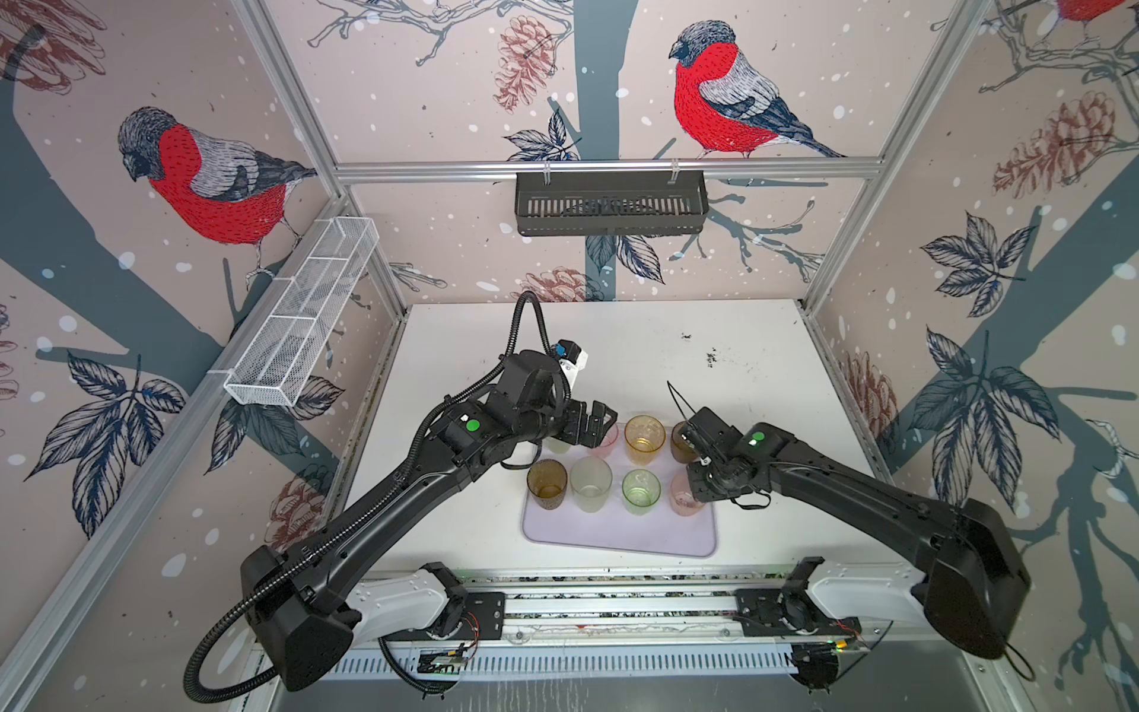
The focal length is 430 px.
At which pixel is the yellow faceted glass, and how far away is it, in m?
(642, 437), 0.941 m
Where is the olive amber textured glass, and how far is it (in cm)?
(547, 481), 85.4 cm
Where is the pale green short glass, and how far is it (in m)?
(556, 445), 0.939 m
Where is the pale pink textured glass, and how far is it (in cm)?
(684, 502), 86.5 cm
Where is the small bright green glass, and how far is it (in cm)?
(641, 488), 87.4 cm
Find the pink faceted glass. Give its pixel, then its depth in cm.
(614, 435), 88.1 cm
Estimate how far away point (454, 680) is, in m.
0.692
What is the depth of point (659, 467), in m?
0.919
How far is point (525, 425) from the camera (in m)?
0.565
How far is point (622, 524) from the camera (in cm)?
85.2
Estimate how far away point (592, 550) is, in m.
0.821
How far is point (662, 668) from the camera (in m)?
0.704
